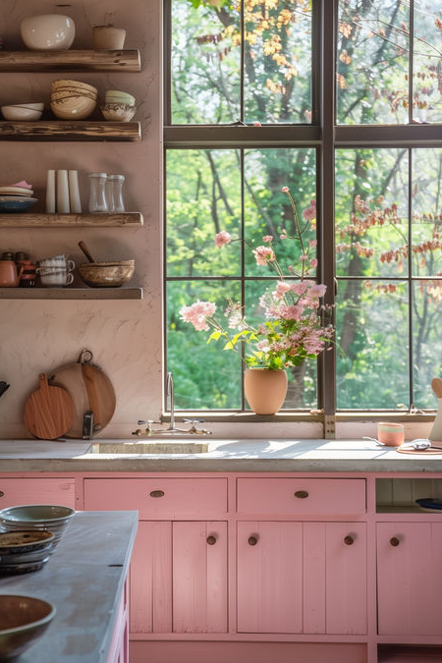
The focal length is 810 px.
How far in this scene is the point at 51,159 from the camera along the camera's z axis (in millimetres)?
4137

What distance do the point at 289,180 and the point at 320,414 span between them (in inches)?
69.3

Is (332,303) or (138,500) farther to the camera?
(332,303)

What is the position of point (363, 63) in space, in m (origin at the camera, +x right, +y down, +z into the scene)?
(0.77, -1.45, 4.41)

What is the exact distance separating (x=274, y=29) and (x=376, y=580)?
2.84 meters

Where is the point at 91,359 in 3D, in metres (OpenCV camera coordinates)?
(-0.65, 0.14, 4.13)

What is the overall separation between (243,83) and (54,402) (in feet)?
6.24

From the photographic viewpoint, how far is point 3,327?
4139mm

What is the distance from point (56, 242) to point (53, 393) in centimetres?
77

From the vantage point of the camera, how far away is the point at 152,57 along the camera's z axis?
13.6ft

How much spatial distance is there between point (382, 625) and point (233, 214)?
3513 millimetres

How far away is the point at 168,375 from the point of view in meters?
4.07

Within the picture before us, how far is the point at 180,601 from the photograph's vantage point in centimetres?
353

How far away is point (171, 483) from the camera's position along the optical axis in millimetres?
3531

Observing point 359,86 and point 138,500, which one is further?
point 359,86

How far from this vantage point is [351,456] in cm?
356

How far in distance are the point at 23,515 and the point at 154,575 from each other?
1.47 meters

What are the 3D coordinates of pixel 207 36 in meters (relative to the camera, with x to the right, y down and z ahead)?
(-0.07, -1.61, 4.46)

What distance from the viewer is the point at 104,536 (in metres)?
2.25

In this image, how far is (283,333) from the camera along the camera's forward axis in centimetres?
406

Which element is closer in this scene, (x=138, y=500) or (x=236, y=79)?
(x=138, y=500)
